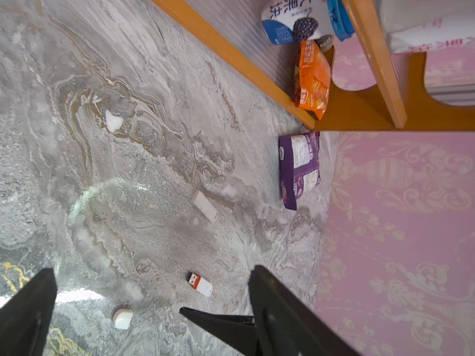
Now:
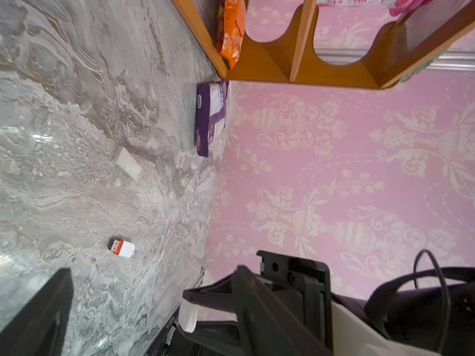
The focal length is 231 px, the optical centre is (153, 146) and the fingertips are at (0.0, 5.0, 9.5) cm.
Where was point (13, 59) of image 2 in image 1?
[128, 131]
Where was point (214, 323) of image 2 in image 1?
out of view
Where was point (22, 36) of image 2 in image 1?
[133, 117]
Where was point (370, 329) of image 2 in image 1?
out of view
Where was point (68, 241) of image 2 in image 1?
[154, 261]
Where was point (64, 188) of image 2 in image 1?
[152, 218]
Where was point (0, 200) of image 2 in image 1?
[114, 217]
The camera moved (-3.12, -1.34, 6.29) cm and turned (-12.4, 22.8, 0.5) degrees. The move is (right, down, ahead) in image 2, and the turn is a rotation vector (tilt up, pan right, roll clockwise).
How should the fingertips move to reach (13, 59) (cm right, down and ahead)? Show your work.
In image 1: (128, 131)
Lens distortion: small, but non-square pixels can throw off triangulation
Depth by eye ~ 14.4 cm
Right of the camera ~ -8.7 cm
Down from the camera ~ -5.1 cm
From the fingertips = (right, down, depth) - fingertips = (-8.7, -5.1, 14.4) - (0.0, 5.0, 9.5) = (-8.7, -10.1, 4.9) cm
Between the fingers? no
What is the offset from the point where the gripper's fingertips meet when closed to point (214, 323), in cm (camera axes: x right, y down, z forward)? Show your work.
In image 1: out of view, so can't triangulate
Depth by eye ~ 17.9 cm
Right of the camera ~ 4.8 cm
Down from the camera ~ 12.8 cm
From the fingertips = (right, down, depth) - fingertips = (4.8, 12.8, 17.9) - (0.0, 5.0, 9.5) = (4.8, 7.8, 8.4) cm
Between the fingers? no
